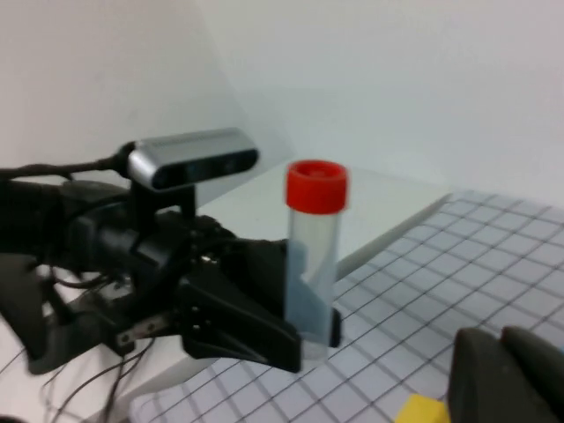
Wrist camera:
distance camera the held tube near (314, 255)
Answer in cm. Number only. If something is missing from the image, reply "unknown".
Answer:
23.7
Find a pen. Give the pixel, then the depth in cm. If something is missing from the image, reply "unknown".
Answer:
unknown
